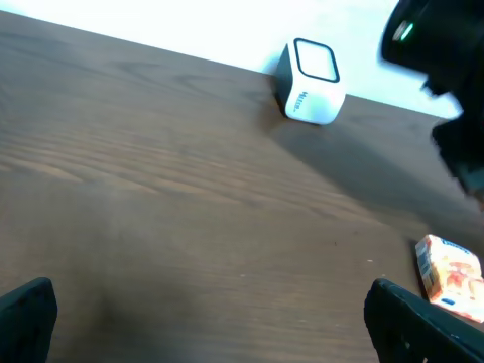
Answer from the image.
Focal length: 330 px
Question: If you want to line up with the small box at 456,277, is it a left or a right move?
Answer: right

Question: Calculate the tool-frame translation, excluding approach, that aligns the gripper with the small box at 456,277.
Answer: 23.6 centimeters right, 14.5 centimeters down

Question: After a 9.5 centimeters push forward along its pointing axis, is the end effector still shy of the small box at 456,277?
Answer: yes

